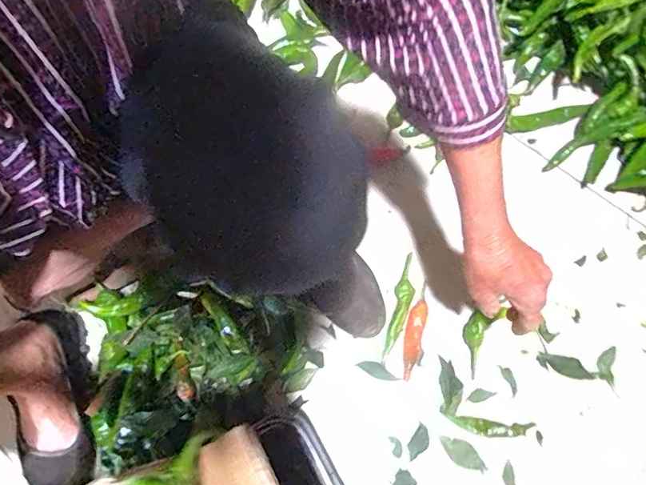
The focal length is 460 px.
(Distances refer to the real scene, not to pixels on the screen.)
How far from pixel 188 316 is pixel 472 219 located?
390mm

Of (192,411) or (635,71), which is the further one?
(635,71)

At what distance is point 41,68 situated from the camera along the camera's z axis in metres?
0.235

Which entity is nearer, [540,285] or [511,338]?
[540,285]

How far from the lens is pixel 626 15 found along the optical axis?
2.031 feet

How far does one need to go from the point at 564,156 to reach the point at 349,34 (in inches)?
18.70

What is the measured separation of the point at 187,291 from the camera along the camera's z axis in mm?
620

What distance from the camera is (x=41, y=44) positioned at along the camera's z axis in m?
0.222

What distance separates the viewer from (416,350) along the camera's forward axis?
0.599 m

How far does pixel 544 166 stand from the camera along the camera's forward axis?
27.64 inches

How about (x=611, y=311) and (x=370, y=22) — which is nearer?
(x=370, y=22)

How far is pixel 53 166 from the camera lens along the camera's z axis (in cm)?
29.4

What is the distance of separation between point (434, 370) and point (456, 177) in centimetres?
31.1

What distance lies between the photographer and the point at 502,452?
1.829 feet

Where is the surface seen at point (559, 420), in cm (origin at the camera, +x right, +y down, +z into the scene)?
(29.3, 22.1, 56.7)

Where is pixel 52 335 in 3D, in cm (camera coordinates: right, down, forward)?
(-33.7, 11.6, 56.8)

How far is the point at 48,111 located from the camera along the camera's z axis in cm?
25.9

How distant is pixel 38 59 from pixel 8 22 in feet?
0.076

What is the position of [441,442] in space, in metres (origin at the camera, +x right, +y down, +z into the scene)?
(0.148, 0.248, 0.568)

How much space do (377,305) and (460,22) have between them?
388 millimetres

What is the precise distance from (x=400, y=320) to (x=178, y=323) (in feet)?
0.966

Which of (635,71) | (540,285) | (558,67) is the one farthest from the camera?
(558,67)

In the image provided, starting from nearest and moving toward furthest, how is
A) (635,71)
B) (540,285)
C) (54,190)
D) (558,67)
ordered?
(54,190), (540,285), (635,71), (558,67)
